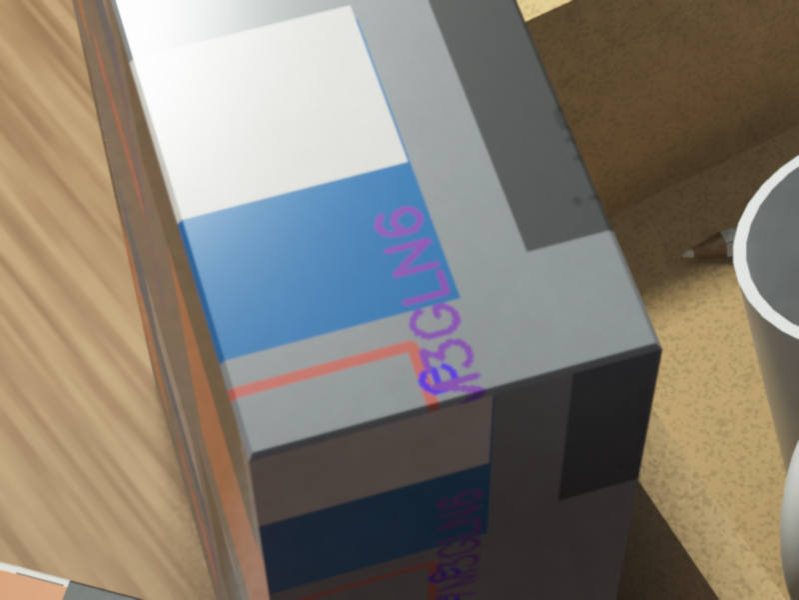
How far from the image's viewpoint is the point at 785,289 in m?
0.56

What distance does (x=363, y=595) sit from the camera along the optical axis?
33.8cm

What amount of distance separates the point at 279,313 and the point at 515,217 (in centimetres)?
3.6

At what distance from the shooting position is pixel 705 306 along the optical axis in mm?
653

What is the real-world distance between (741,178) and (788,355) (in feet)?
0.55

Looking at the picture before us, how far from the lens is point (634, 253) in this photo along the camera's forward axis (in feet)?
2.17

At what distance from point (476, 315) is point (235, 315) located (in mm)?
33

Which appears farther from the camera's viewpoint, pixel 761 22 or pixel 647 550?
pixel 761 22

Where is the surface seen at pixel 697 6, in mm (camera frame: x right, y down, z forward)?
(81, -79, 598)

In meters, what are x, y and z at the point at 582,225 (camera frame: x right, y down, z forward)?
(0.025, -0.010, 0.308)

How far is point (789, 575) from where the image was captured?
51.0cm

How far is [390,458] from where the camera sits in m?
0.30

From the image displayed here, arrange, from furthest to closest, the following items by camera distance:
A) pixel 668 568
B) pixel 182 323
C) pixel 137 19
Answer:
pixel 668 568 → pixel 182 323 → pixel 137 19

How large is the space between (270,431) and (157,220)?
0.08m

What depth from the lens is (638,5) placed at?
58.2 cm

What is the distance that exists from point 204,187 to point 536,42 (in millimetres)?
272

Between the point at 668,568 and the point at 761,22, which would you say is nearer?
the point at 668,568

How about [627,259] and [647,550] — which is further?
[627,259]

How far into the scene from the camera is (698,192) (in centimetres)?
67.4

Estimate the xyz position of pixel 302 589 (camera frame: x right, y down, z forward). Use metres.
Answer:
(-0.015, 0.043, 0.329)

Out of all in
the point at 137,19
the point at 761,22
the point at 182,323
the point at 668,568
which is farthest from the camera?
the point at 761,22

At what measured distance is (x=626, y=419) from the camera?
313 millimetres

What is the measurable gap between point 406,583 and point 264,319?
0.06 m
